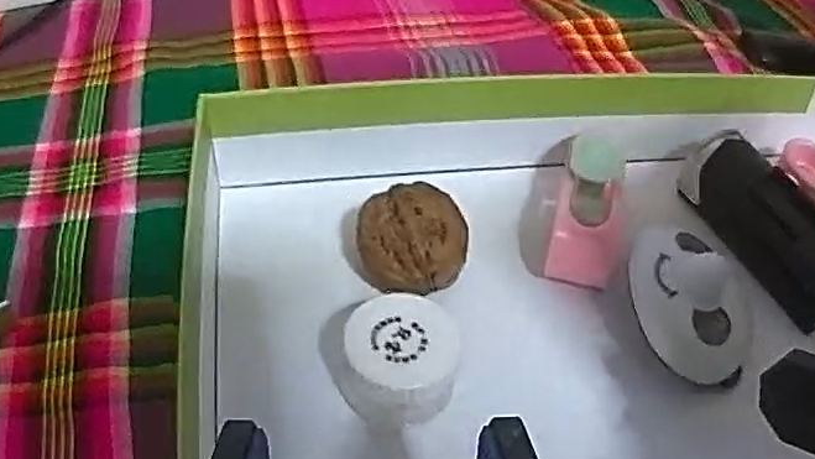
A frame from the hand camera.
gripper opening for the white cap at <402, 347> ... 2.5 cm
